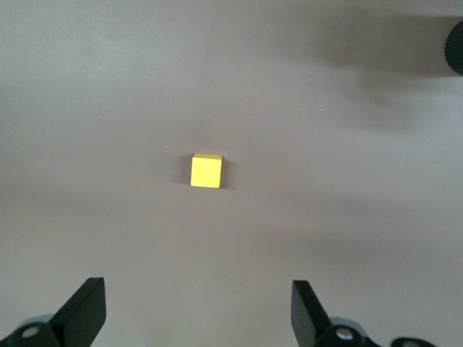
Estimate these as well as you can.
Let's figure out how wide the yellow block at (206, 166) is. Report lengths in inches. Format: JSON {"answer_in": 1.9}
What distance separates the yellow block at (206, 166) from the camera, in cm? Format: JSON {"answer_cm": 54.3}
